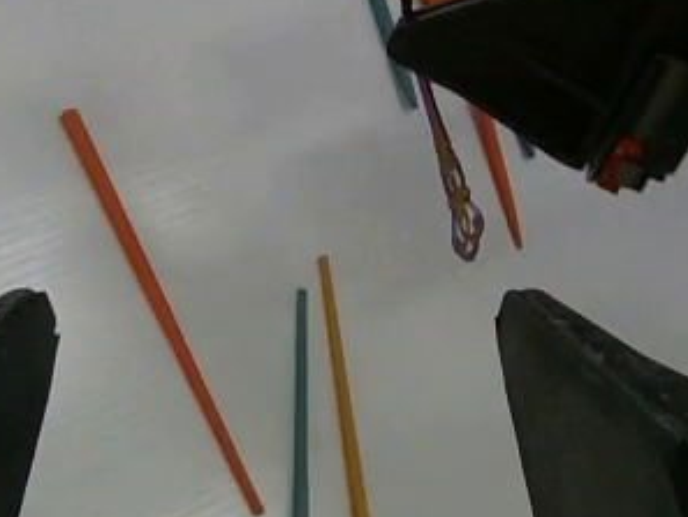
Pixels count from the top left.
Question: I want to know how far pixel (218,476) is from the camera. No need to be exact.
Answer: 0.38 m, roughly.

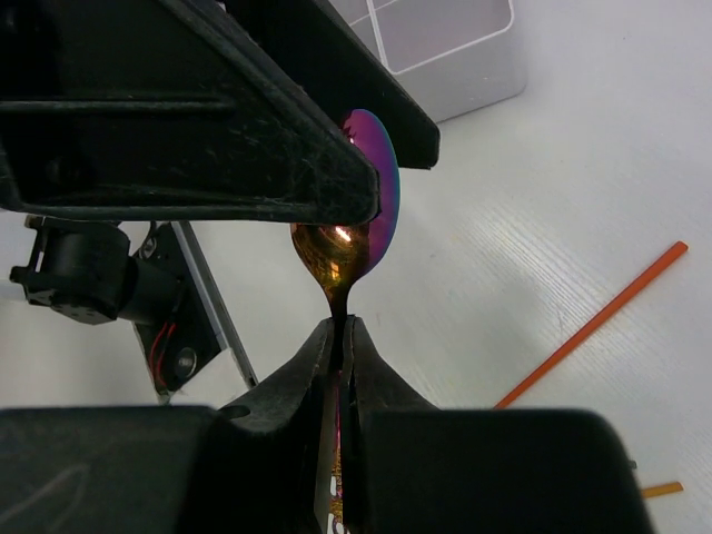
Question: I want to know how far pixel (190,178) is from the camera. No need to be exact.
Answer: 0.10 m, roughly.

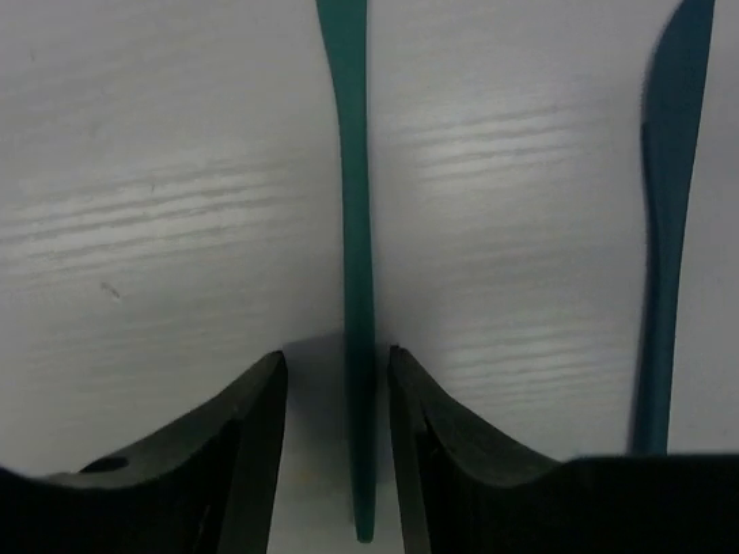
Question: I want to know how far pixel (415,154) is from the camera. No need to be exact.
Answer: 0.15 m, roughly.

